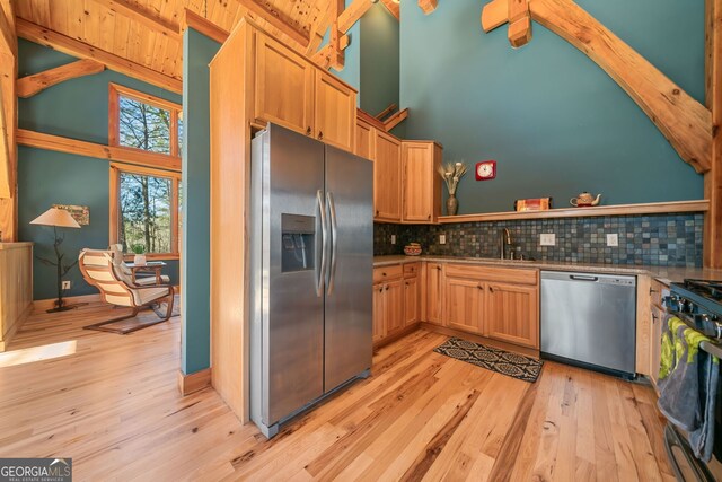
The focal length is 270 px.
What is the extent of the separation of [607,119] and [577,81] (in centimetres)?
51

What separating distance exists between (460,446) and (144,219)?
6.04m

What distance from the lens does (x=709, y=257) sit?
2.09 m

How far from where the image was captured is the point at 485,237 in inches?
130

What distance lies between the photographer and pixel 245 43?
5.37ft

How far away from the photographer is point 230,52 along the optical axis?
5.87 ft

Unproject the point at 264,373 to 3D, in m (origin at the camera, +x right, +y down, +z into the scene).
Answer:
(-0.55, 0.75, 1.53)

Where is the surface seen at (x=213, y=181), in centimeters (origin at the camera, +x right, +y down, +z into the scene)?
(-109, -44, 199)

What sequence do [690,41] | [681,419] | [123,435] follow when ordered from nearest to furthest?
[681,419] < [123,435] < [690,41]

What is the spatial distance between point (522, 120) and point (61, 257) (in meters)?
6.76

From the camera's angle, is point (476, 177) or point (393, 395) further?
point (476, 177)

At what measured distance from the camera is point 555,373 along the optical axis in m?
2.24

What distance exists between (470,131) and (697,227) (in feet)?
7.48

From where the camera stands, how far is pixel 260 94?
67.1 inches

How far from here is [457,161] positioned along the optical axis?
11.8ft

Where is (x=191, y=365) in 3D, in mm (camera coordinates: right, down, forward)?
(-1239, 906, 1956)

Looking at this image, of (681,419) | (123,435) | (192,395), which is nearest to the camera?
(681,419)

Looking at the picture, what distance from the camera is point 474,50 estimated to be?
349 centimetres

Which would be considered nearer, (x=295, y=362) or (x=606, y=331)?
(x=295, y=362)

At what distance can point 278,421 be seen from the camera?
1.55 m

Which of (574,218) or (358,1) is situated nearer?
(574,218)

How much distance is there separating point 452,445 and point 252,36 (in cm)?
267

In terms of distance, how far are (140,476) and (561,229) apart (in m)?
3.70
